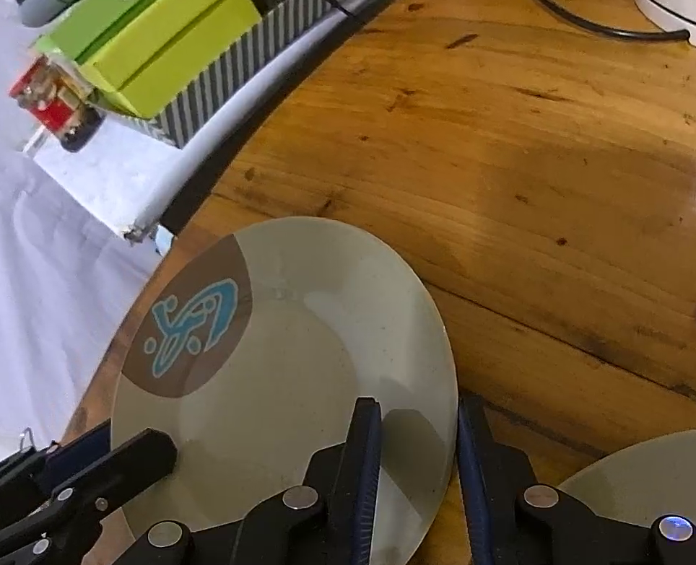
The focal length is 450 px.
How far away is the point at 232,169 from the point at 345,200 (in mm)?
101

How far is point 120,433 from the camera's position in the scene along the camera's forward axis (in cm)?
16.7

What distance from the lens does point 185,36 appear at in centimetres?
32.2

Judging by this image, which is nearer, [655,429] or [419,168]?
[655,429]

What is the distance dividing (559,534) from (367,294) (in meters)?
0.098

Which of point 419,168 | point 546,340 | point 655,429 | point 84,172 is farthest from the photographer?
point 84,172

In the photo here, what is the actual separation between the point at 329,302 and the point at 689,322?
5.08 inches

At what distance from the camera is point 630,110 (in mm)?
171

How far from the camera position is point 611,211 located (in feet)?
0.501

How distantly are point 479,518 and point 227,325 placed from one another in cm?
13.0

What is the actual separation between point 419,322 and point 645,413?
0.081 meters

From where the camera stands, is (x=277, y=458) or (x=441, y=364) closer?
(x=441, y=364)

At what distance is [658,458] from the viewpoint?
93 mm

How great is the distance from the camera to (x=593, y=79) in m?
0.189

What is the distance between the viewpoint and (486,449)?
0.297 feet

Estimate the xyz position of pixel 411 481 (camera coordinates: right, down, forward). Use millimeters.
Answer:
(16, 56, 114)

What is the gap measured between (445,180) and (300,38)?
10.07 inches

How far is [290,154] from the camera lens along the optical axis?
0.255 m

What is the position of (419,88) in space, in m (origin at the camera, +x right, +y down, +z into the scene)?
(0.039, -0.113, 0.238)

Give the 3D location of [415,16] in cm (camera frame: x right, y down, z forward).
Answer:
(4.4, -20.1, 28.8)

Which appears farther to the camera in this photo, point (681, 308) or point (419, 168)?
point (419, 168)

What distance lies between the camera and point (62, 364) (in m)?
0.963

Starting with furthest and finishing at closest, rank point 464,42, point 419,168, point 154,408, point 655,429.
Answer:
point 464,42, point 419,168, point 154,408, point 655,429
